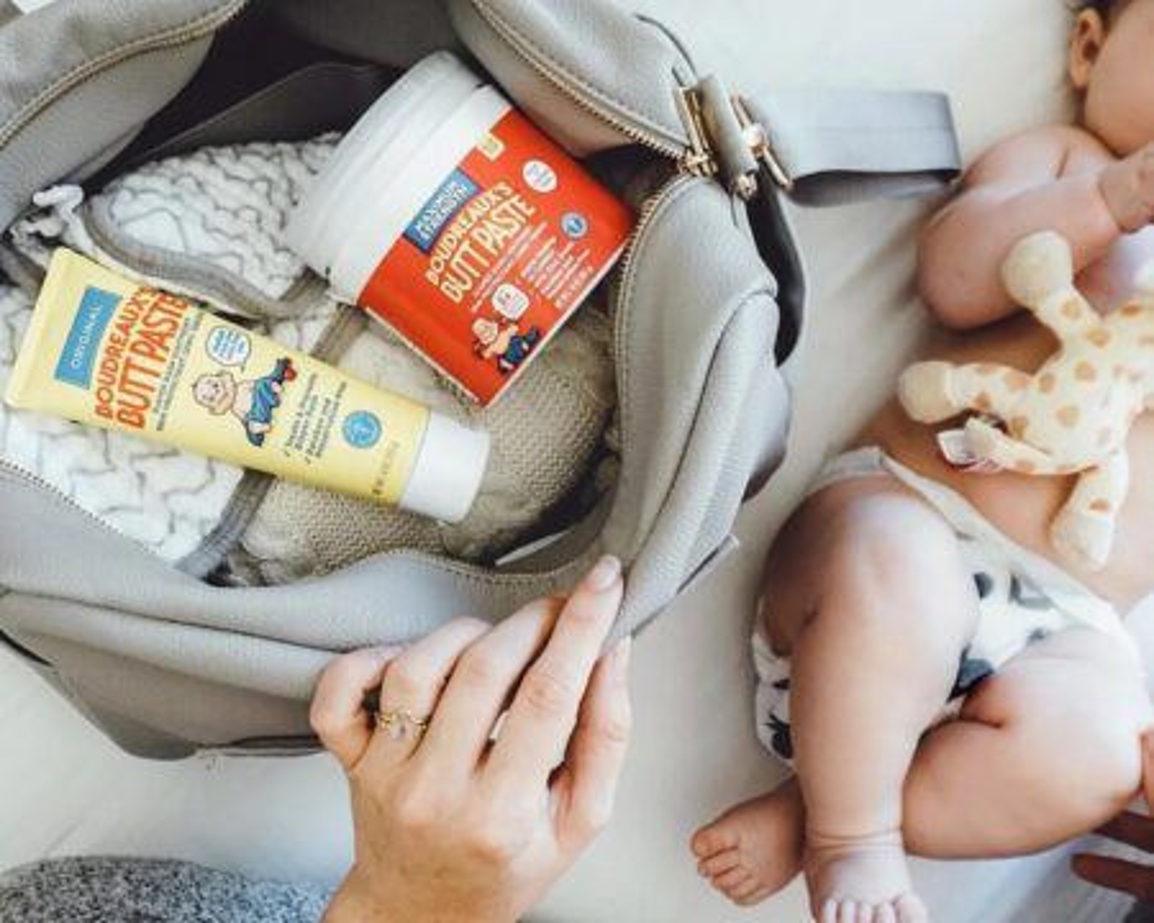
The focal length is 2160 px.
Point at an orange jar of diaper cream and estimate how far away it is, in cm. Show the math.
Position in the image: (460, 226)
Endpoints: (355, 126), (562, 321)
Apparent span = sqrt((562 - 355)^2 + (321 - 126)^2) = 284 px
True span: about 9.7 cm
Distance = focal length * true span / apparent span = 2160 * 9.7 / 284 = 73.8 cm
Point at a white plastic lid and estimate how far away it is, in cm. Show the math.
Position in the image: (375, 152)
Endpoints: (296, 249), (455, 57)
Apparent span = sqrt((455 - 296)^2 + (249 - 57)^2) = 249 px
True span: about 8.5 cm
Distance = focal length * true span / apparent span = 2160 * 8.5 / 249 = 73.7 cm
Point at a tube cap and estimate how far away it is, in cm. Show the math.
Position in the image: (447, 470)
Endpoints: (432, 516), (462, 426)
Apparent span = sqrt((462 - 432)^2 + (516 - 426)^2) = 95 px
True span: about 3.3 cm
Distance = focal length * true span / apparent span = 2160 * 3.3 / 95 = 75.0 cm
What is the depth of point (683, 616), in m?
0.875
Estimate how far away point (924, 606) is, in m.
0.813
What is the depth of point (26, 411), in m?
0.739
